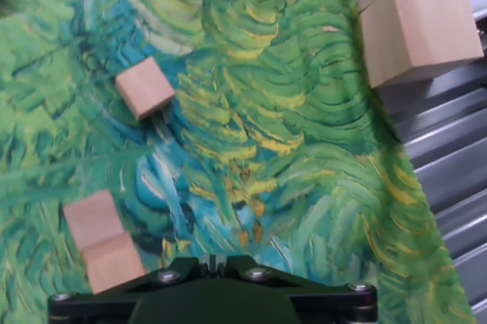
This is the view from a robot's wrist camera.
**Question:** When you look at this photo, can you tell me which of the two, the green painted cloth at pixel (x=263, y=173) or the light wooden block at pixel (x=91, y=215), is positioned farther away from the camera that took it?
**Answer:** The green painted cloth

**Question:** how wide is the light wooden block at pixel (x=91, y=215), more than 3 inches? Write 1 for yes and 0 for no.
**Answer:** 0

